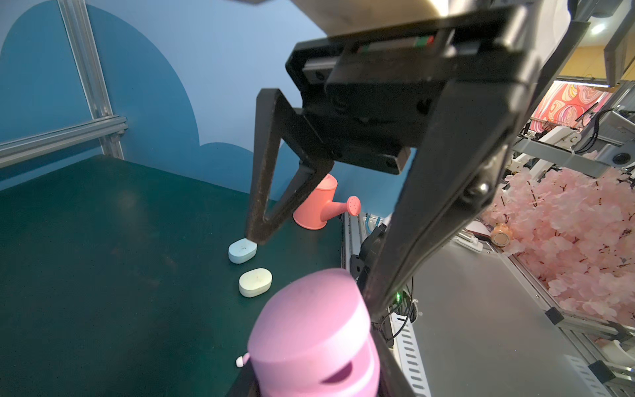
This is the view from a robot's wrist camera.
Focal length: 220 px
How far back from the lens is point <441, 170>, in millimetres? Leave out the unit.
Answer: 68
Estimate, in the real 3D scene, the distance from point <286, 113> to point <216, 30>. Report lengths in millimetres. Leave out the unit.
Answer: 519
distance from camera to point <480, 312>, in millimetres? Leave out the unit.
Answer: 504
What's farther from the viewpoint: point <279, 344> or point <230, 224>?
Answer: point <230, 224>
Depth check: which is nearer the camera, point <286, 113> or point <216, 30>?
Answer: point <286, 113>
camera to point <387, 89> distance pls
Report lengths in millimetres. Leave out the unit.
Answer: 83
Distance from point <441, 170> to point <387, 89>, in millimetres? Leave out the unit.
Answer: 37
